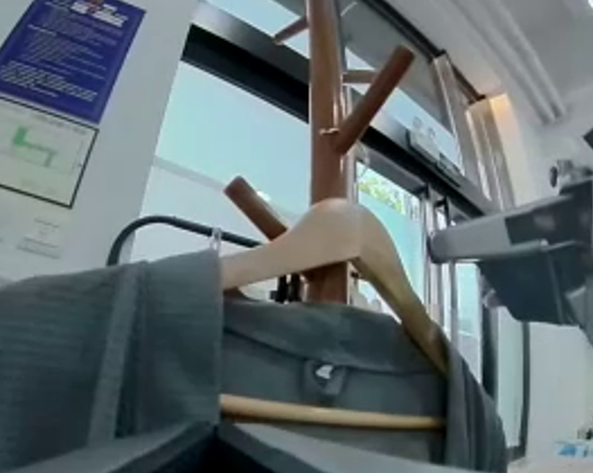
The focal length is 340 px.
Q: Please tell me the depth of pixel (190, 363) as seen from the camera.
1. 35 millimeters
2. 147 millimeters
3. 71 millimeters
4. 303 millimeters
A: 2
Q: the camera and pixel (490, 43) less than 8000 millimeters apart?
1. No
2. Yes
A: 2
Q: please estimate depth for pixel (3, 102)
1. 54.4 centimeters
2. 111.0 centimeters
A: 1
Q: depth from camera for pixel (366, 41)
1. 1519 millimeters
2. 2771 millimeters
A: 2
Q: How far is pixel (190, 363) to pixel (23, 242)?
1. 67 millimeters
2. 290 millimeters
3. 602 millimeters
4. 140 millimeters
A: 3
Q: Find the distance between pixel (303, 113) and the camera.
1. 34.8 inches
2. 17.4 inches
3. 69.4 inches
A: 3
